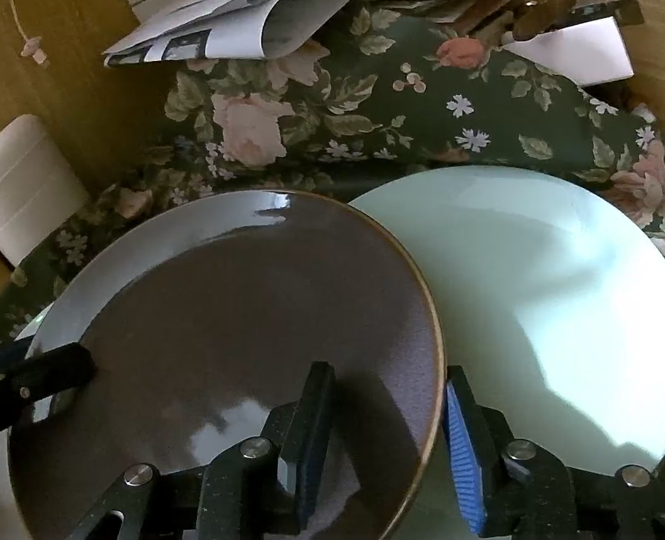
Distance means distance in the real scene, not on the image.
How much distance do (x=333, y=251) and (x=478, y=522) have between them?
0.391 feet

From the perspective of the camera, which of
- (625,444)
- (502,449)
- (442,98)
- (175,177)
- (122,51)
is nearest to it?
(502,449)

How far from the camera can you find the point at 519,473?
2.50 inches

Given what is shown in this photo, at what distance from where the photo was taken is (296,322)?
149 mm

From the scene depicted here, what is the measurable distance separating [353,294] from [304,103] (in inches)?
4.34

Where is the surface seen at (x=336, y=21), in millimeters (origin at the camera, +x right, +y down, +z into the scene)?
(-2, -120, 161)

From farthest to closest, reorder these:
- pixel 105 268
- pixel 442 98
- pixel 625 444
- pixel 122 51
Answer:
pixel 122 51, pixel 105 268, pixel 442 98, pixel 625 444

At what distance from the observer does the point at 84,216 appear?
22.8 cm

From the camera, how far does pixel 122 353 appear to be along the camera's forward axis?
16.3cm

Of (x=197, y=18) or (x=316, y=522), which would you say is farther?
(x=197, y=18)

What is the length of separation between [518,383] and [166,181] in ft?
0.91

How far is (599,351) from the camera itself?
0.421ft

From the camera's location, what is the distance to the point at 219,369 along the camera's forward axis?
14.6 cm

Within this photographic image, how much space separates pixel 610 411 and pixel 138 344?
0.20 meters

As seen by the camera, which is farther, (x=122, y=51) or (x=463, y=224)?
(x=122, y=51)

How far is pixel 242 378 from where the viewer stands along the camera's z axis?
0.14 meters

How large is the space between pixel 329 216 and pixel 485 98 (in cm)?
9.0

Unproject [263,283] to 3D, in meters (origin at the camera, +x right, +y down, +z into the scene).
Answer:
(-0.030, 0.006, 0.167)

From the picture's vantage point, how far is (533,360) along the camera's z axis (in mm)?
137

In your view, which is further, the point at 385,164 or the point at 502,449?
the point at 385,164

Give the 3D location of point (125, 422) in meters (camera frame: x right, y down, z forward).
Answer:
(-0.089, 0.062, 0.137)

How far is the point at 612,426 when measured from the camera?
0.10m

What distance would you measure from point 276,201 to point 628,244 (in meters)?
0.17
